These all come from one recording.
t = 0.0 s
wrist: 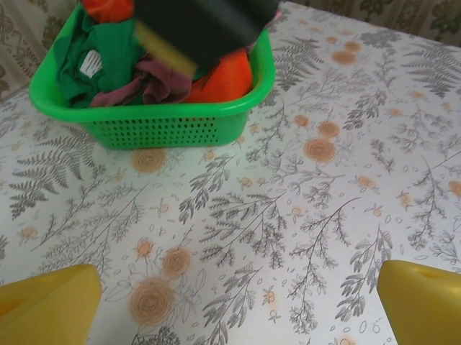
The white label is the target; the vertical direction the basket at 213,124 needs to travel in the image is up.
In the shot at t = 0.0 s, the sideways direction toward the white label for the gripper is left.
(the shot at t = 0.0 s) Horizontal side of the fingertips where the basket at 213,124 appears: left
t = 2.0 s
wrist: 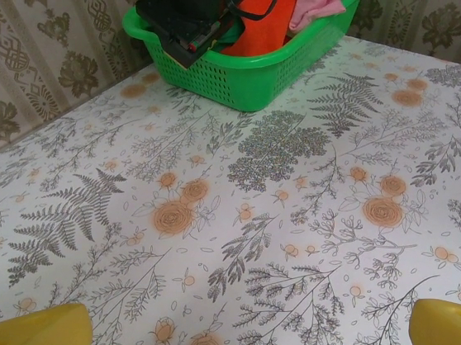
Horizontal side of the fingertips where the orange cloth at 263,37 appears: right
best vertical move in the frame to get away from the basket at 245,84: down
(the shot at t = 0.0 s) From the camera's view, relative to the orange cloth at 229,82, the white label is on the left.
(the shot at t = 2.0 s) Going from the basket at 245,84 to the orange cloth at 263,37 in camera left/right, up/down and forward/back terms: 2.2 cm right, 5.1 cm up and 1.7 cm back.
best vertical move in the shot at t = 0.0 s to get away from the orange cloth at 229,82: down
